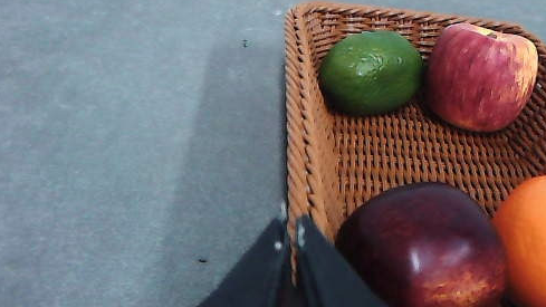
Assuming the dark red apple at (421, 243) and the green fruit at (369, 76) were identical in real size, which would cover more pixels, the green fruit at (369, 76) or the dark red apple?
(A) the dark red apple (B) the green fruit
A
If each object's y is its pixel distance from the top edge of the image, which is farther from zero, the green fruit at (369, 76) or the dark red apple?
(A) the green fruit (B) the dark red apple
B
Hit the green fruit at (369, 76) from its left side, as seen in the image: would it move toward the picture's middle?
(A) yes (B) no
B
